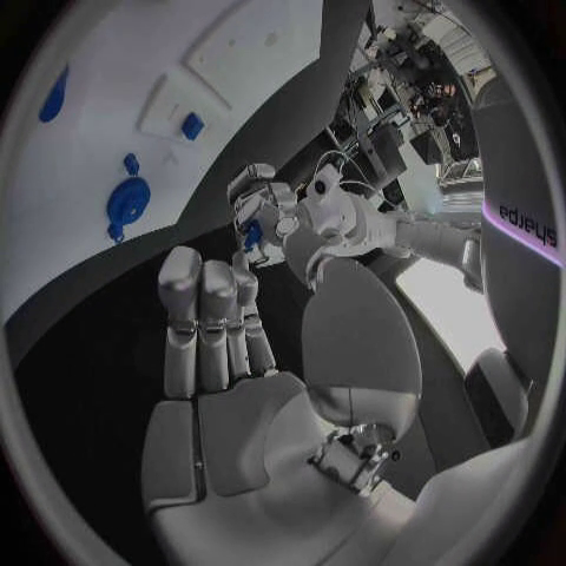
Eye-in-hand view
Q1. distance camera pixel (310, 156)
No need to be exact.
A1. I'd estimate 1.20m.

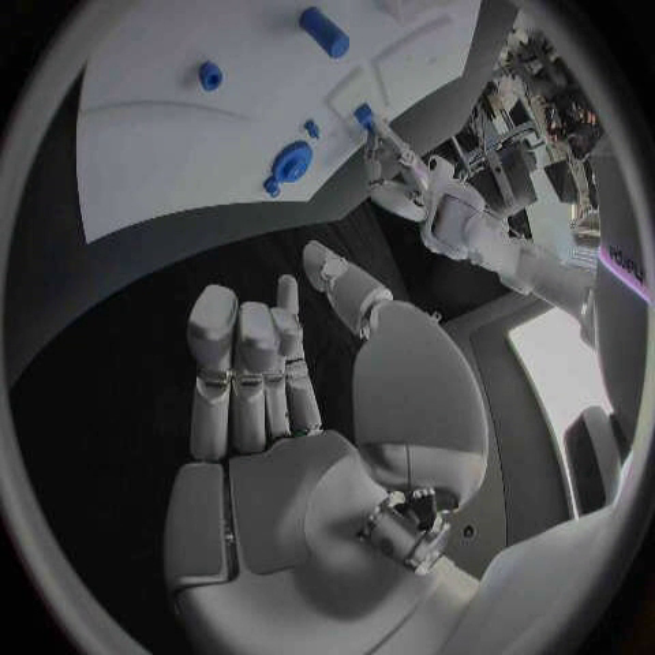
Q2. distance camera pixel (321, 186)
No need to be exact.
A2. I'd estimate 0.37m.

